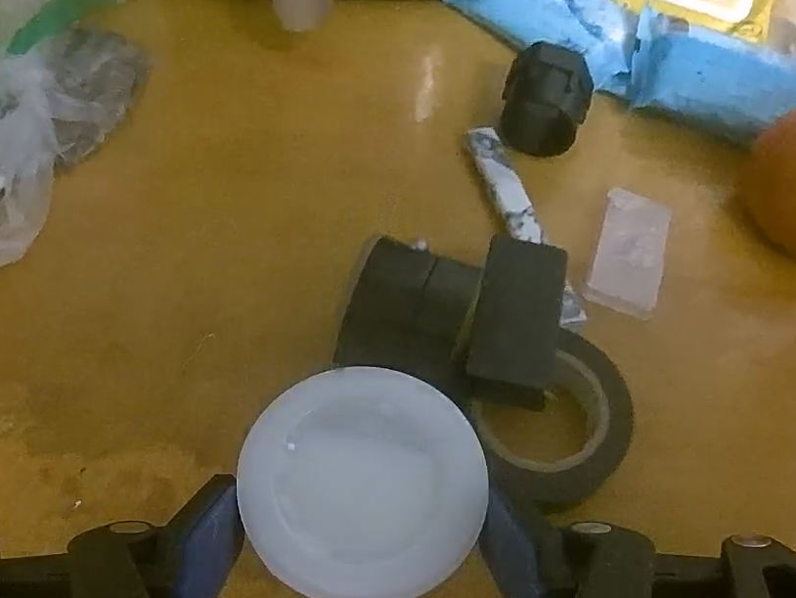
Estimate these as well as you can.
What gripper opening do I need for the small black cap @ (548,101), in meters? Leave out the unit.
0.043
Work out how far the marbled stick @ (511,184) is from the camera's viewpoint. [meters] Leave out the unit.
0.332
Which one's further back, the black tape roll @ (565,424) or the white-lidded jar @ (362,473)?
black tape roll
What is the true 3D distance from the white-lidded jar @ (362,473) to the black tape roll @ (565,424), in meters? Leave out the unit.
0.142
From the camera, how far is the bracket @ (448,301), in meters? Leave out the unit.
0.240
